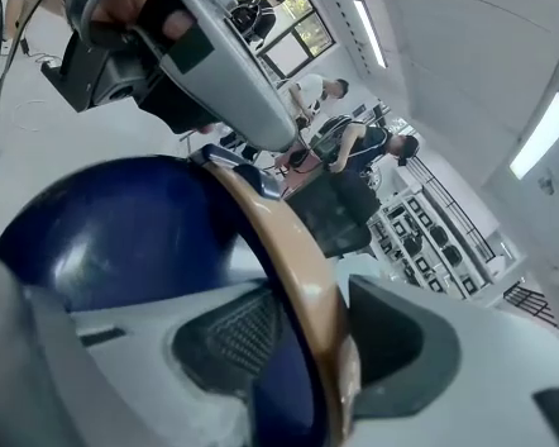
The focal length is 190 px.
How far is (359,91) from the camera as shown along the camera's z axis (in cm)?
374.0

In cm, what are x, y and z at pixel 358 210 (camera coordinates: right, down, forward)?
(39.7, -5.6, 91.3)

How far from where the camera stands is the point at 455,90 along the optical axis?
1293 millimetres

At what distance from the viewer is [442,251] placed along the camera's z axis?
2.049 m

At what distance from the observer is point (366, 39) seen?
7.219 feet

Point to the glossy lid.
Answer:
(115,231)

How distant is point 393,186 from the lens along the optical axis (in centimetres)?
617.3

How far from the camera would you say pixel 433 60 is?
1.262 meters

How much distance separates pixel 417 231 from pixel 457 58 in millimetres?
2314

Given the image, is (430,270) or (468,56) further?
(430,270)

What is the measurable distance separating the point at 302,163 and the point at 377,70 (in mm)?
2992

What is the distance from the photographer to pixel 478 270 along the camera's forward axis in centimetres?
177.4

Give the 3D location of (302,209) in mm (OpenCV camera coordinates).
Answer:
(138, -82, 1144)

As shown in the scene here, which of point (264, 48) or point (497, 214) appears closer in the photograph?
point (497, 214)

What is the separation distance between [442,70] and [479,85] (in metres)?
0.576

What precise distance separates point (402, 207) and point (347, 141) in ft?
6.501

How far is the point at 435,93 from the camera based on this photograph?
66.00 inches
